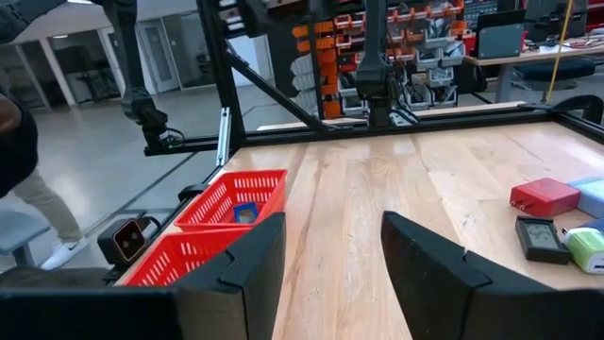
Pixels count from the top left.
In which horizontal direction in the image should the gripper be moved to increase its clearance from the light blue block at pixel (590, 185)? left
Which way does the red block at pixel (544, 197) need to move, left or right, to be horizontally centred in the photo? left
